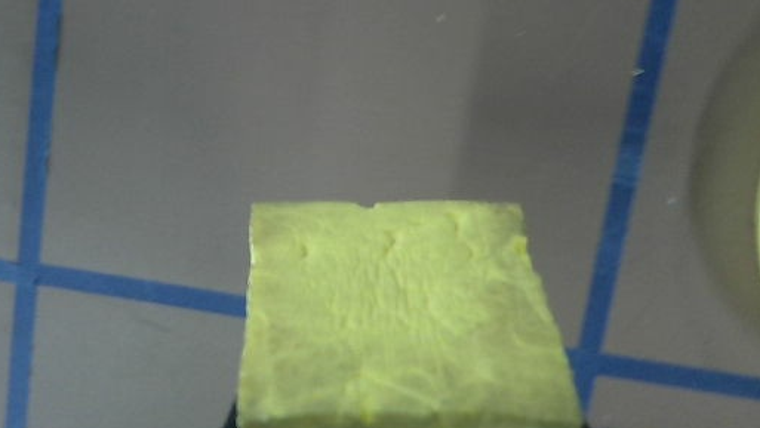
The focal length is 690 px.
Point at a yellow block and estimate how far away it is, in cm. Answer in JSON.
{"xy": [400, 350], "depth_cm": 12.7}
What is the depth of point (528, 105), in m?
0.270
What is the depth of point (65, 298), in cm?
30.2
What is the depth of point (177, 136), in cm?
28.5
